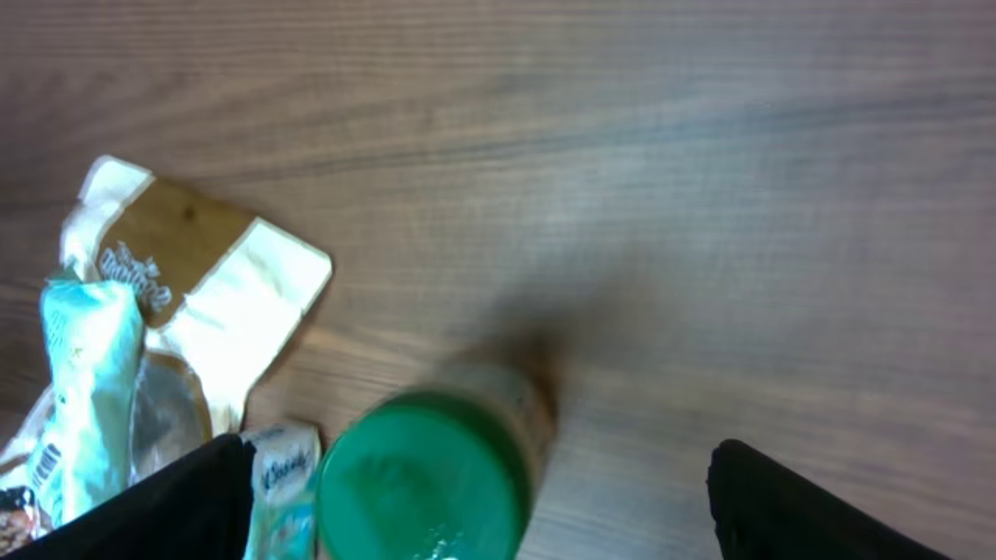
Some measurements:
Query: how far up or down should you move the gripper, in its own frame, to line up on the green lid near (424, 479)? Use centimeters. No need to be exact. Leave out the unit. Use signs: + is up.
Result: -4
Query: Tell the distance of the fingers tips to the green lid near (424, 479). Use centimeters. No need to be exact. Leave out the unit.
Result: 6
